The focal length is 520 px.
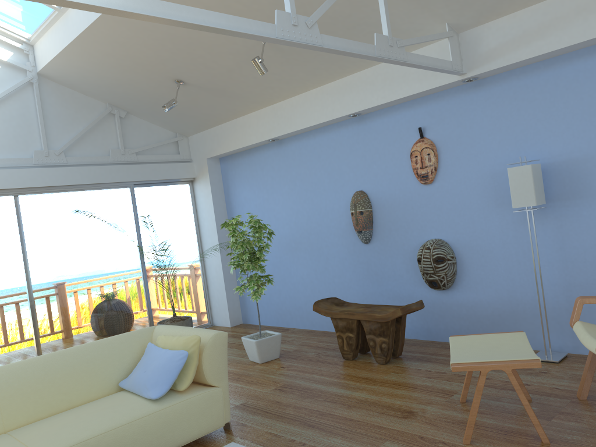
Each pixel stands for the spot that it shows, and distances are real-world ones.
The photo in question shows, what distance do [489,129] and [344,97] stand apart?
55.4 inches

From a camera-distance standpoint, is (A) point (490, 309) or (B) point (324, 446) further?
(A) point (490, 309)

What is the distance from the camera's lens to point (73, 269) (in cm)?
574

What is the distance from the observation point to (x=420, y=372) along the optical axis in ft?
13.0

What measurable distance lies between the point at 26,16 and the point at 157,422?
171 inches

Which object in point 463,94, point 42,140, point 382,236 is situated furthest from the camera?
point 42,140

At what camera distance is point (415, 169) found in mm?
4642

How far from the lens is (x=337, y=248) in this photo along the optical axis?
5465 mm

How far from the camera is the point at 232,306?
265 inches

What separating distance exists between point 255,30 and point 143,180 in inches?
163

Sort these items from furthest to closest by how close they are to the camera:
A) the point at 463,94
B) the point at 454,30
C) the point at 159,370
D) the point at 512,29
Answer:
the point at 463,94, the point at 454,30, the point at 512,29, the point at 159,370

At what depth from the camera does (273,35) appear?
8.74ft

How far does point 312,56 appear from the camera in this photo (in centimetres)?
462

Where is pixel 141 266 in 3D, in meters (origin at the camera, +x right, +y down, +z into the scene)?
(-1.91, 0.53, 6.29)

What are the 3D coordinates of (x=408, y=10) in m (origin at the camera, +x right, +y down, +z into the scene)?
(0.82, -1.59, 3.84)

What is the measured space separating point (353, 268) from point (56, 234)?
10.7ft

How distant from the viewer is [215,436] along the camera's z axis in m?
3.29

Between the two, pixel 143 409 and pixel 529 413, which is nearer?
pixel 529 413

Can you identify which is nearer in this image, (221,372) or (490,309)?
(221,372)

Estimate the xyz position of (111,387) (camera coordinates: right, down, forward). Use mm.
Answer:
(-1228, 1079, 3398)

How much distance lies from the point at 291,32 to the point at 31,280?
13.7 ft

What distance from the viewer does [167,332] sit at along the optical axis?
3649 mm

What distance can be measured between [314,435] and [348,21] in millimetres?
3036
